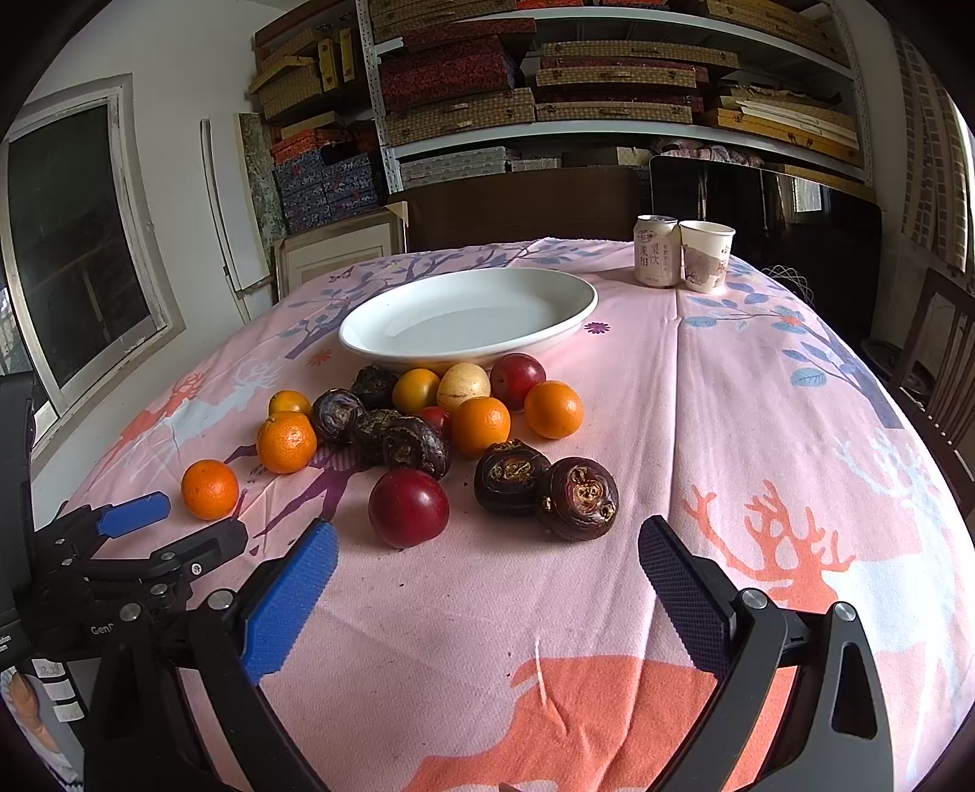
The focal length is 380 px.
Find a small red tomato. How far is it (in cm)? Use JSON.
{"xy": [407, 504], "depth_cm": 17.0}
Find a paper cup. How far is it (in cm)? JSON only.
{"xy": [705, 243], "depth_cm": 35.6}
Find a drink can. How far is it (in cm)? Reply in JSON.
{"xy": [655, 232], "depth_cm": 39.2}
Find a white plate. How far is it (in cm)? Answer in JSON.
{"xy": [434, 323], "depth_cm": 39.9}
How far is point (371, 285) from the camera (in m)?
0.592
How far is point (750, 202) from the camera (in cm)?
83.5
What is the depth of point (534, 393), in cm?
23.2
